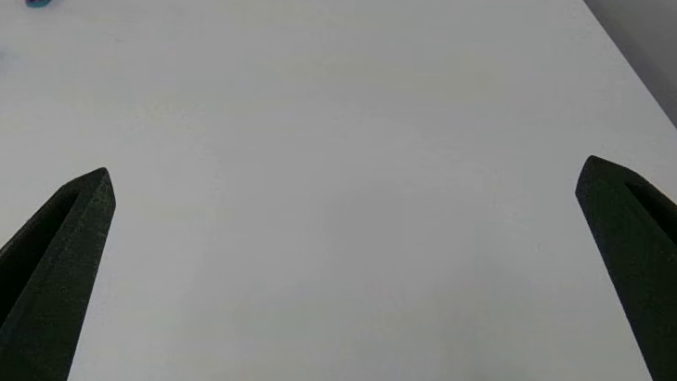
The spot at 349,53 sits 43.4 centimeters from the camera.
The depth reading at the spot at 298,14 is 47.5 centimeters.
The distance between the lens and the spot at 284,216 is 30.5 centimeters.
